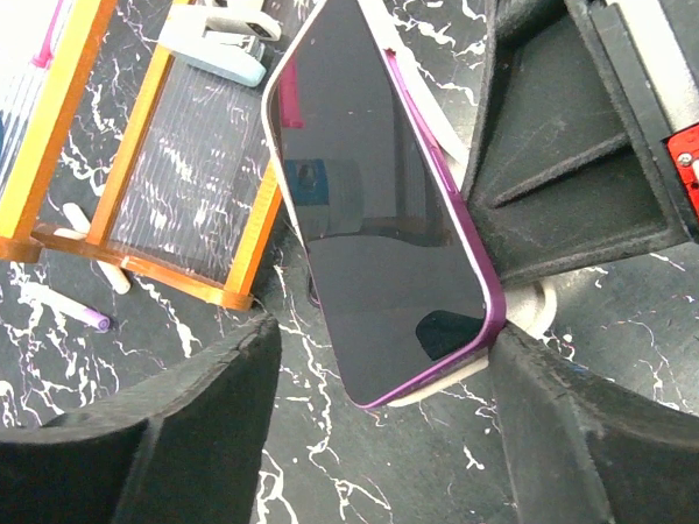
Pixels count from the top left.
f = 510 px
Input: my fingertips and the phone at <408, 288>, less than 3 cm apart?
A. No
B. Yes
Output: B.
